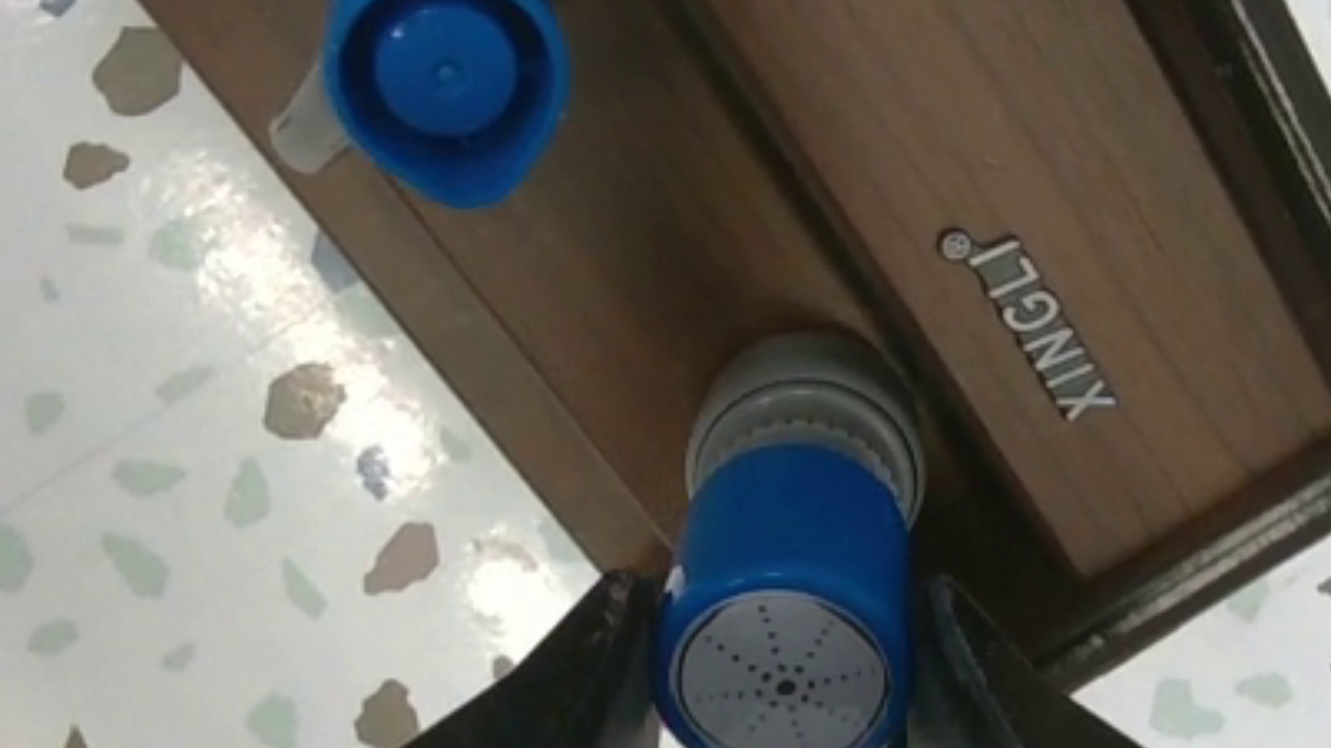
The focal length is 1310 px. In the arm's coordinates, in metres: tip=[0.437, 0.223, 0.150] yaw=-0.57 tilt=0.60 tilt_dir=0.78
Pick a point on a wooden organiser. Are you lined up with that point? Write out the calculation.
Wooden organiser: pixel (948, 81)
Going straight down, the gripper lands at: (781, 590)
Error right in the picture ≈ 0.019 m
Error up in the picture ≈ 0.056 m
Picture right, in the arm's axes = (cos(yaw), sin(yaw)) = (cos(-0.57), sin(-0.57)) = (0.842, -0.540)
Picture up, in the arm's axes = (-sin(yaw), cos(yaw)) = (0.540, 0.842)
Move = error right * picture right + error up * picture up = 0.019 * (0.842, -0.540) + 0.056 * (0.540, 0.842) = (0.046, 0.037) m
Target = tip + move = (0.437, 0.223) + (0.046, 0.037) = (0.483, 0.260) m
Length of the move = sqrt(0.046^2 + 0.037^2) = 0.059 m
Lined up (within 0.02 m)? 0.059 >= 0.02, so no
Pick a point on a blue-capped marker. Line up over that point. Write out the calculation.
Blue-capped marker: pixel (448, 57)
Going straight down, the gripper lands at: (781, 590)
Error right in the picture ≈ -0.027 m
Error up in the picture ≈ 0.060 m
Picture right, in the arm's axes = (cos(yaw), sin(yaw)) = (cos(-0.57), sin(-0.57)) = (0.842, -0.540)
Picture up, in the arm's axes = (-sin(yaw), cos(yaw)) = (0.540, 0.842)
Move = error right * picture right + error up * picture up = -0.027 * (0.842, -0.540) + 0.060 * (0.540, 0.842) = (0.010, 0.065) m
Target = tip + move = (0.437, 0.223) + (0.010, 0.065) = (0.447, 0.288) m
Length of the move = sqrt(0.010^2 + 0.065^2) = 0.066 m
Lined up already (within 0.02 m)? 0.066 >= 0.02, so no
